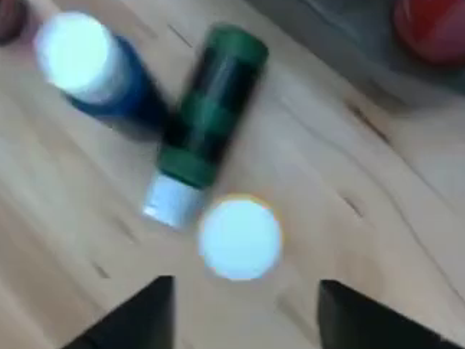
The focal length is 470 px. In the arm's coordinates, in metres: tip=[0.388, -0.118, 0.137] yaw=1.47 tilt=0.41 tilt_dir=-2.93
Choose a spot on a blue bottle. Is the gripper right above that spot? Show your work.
Blue bottle: at (97, 68)
Where the gripper would land: (256, 278)
Offset right in the picture ~ -0.054 m
Offset up in the picture ~ 0.070 m
Picture right, in the arm's axes = (cos(yaw), sin(yaw)) = (cos(1.47), sin(1.47)) = (0.101, 0.995)
Picture up, in the arm's axes = (-sin(yaw), cos(yaw)) = (-0.995, 0.101)
Move = offset right * picture right + offset up * picture up = -0.054 * (0.101, 0.995) + 0.070 * (-0.995, 0.101) = (-0.075, -0.047) m
Goal = tip + move = (0.388, -0.118) + (-0.075, -0.047) = (0.313, -0.165) m
Distance to move = sqrt((-0.075)**2 + (-0.047)**2) = 0.089 m
Lined up (within 0.02 m)? 0.089 >= 0.02, so no
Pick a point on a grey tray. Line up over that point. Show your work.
Grey tray: at (435, 64)
Where the gripper would land: (256, 278)
Offset right in the picture ~ 0.086 m
Offset up in the picture ~ 0.099 m
Picture right, in the arm's axes = (cos(yaw), sin(yaw)) = (cos(1.47), sin(1.47)) = (0.101, 0.995)
Picture up, in the arm's axes = (-sin(yaw), cos(yaw)) = (-0.995, 0.101)
Move = offset right * picture right + offset up * picture up = 0.086 * (0.101, 0.995) + 0.099 * (-0.995, 0.101) = (-0.090, 0.096) m
Goal = tip + move = (0.388, -0.118) + (-0.090, 0.096) = (0.298, -0.022) m
Distance to move = sqrt((-0.090)**2 + 0.096**2) = 0.132 m
Already lined up (within 0.02 m)? 0.132 >= 0.02, so no
